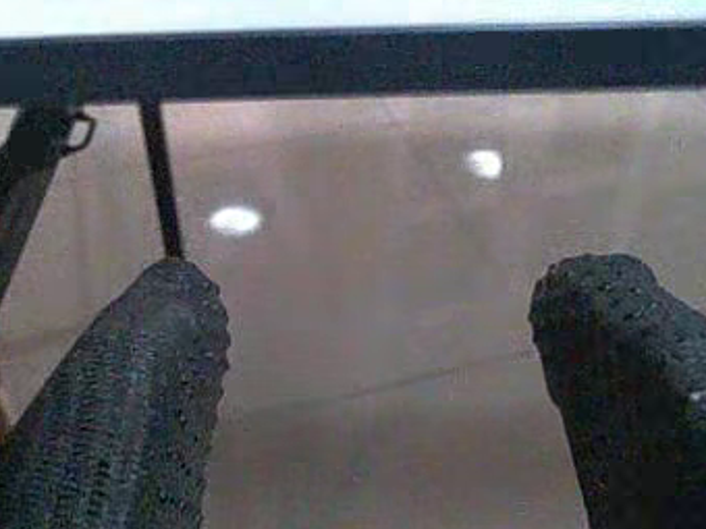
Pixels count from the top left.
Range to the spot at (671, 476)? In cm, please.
Estimated at 7.2 centimetres.
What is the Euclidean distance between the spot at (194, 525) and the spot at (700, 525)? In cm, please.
I get 4.5 centimetres.
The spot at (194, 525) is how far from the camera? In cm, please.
It's 8.1 centimetres away.
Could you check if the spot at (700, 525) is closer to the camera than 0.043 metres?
No
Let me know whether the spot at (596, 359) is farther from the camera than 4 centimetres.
Yes
